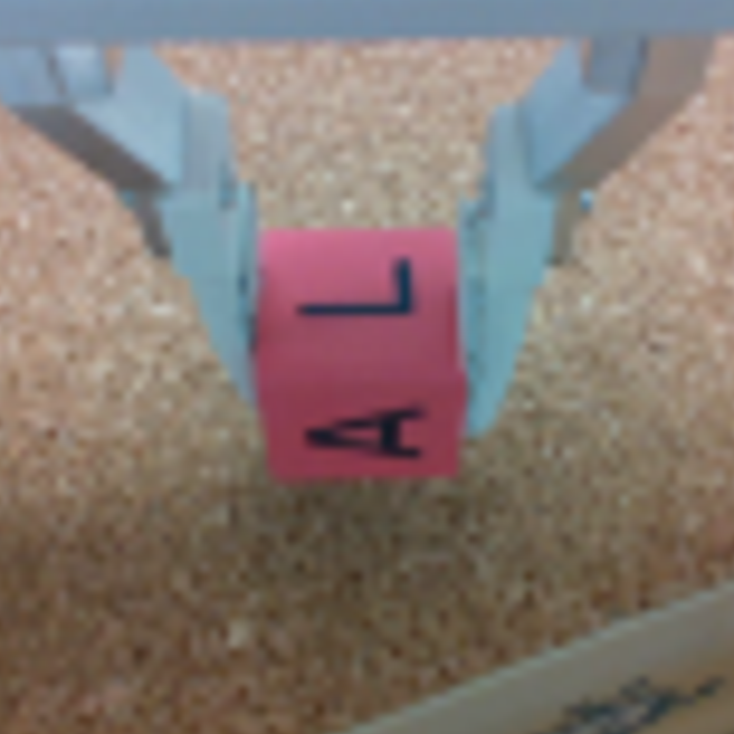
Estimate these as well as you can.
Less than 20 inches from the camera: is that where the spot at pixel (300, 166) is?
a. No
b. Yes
b

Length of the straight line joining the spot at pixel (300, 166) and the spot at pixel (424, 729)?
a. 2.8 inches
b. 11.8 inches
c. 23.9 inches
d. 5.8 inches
d

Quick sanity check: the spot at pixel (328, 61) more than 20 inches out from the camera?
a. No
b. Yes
a

